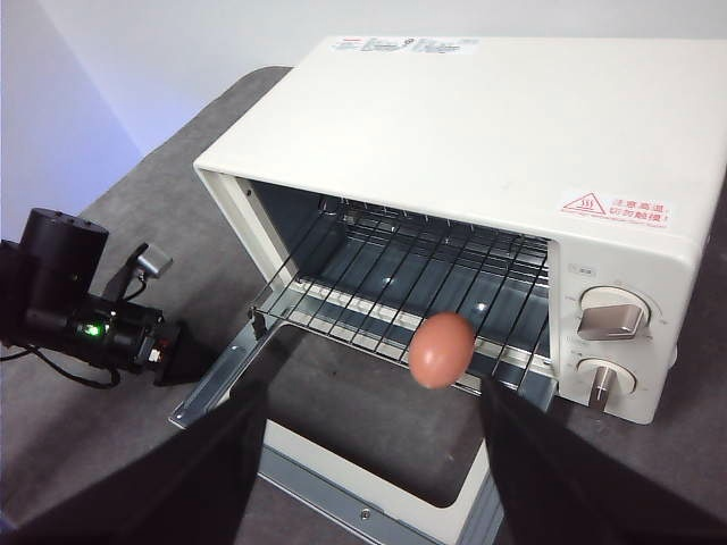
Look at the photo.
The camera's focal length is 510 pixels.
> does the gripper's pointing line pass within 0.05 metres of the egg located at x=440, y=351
no
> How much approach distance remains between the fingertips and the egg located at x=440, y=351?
Approximately 0.214 metres.
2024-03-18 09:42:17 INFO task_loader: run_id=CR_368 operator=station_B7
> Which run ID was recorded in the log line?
CR_368
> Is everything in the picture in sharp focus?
No, the oven is fairly sharp but the dark fingers at the bottom are blurry.
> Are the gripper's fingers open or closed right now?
The gripper is open, with a clear gap between its fingers.
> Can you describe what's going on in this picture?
A white toaster oven with its door open sits on a dark grey surface, and a reddish-brown, egg-shaped object rests at the front of its wire rack. The oven has two knobs on its right side and a warning label with red Chinese text. Two blurry dark gripper fingers show at the bottom, and a black robotic device with a small green light is at the left.
